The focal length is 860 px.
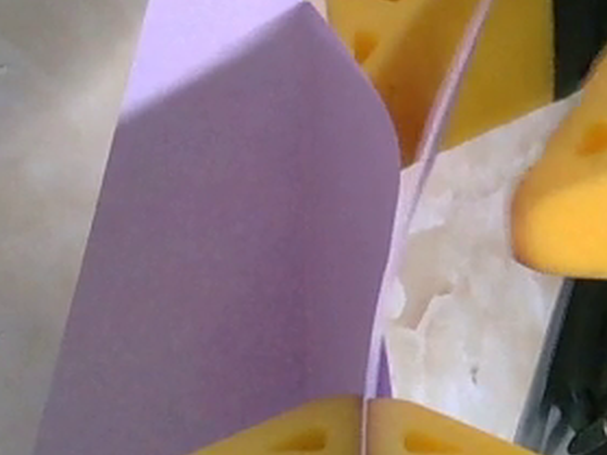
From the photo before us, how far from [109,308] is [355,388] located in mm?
32

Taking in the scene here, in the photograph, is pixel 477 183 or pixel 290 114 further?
pixel 477 183

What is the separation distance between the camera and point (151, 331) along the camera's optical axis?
0.107 meters

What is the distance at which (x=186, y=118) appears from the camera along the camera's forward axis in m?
0.109

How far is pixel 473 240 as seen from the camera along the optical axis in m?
0.326

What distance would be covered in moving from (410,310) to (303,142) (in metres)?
0.190

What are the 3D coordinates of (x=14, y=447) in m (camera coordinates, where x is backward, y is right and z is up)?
(-0.186, -0.059, -0.045)

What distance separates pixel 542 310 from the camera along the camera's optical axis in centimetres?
35.5

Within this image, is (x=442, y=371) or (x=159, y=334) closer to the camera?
(x=159, y=334)

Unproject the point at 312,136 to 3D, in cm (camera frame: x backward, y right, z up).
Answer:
(-10.8, 0.1, 1.2)

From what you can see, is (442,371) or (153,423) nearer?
(153,423)

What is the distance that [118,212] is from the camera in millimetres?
108

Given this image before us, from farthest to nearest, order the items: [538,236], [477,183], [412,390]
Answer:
[477,183], [412,390], [538,236]

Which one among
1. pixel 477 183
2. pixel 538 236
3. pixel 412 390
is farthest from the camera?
pixel 477 183

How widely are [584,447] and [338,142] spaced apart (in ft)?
0.918

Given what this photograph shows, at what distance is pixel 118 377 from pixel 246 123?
1.36 inches

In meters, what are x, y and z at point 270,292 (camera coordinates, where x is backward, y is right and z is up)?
(-0.109, -0.004, -0.008)

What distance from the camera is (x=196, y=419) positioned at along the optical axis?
110 millimetres

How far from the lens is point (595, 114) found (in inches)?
4.10

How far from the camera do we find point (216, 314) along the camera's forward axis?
108 mm

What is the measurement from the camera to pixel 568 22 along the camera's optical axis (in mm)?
165

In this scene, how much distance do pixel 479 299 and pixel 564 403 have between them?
6.3cm
